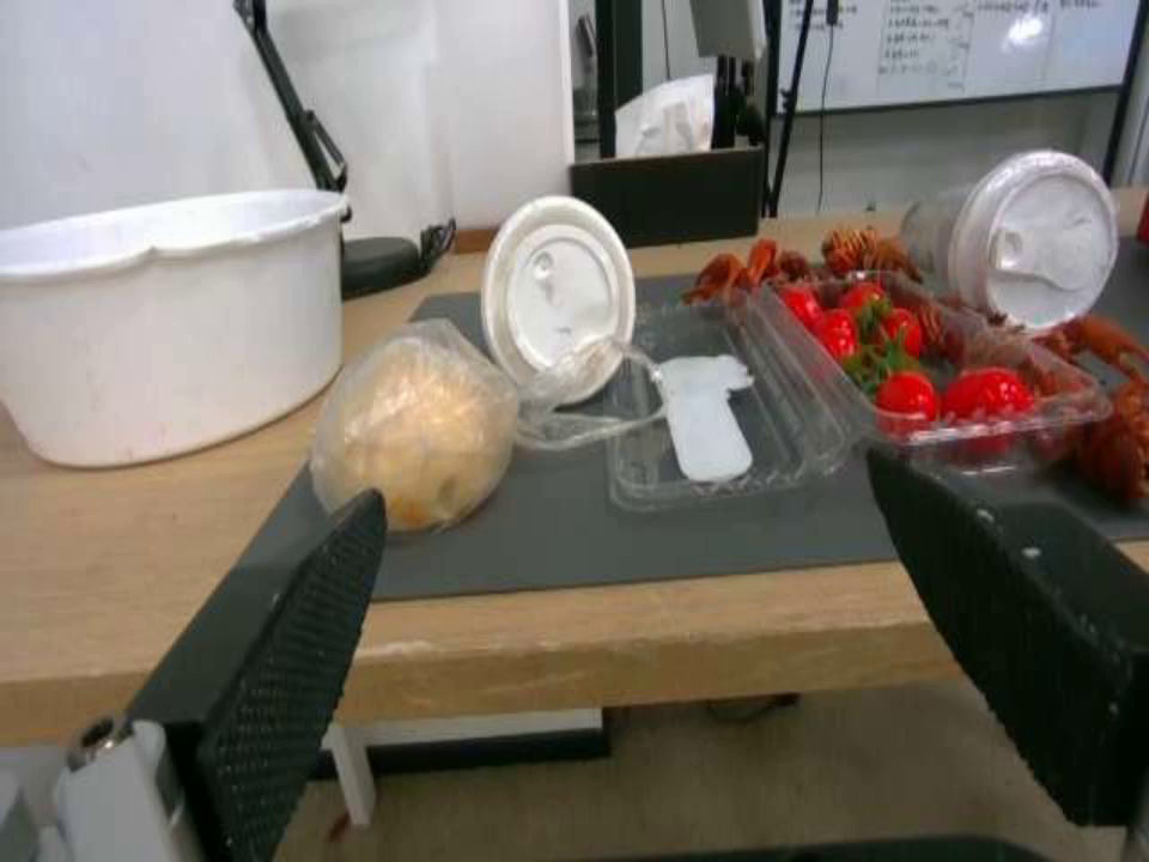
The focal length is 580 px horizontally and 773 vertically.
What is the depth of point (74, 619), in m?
0.23
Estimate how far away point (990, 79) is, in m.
2.37
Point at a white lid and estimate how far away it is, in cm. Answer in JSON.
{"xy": [557, 277], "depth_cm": 32.9}
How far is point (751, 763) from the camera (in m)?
1.06
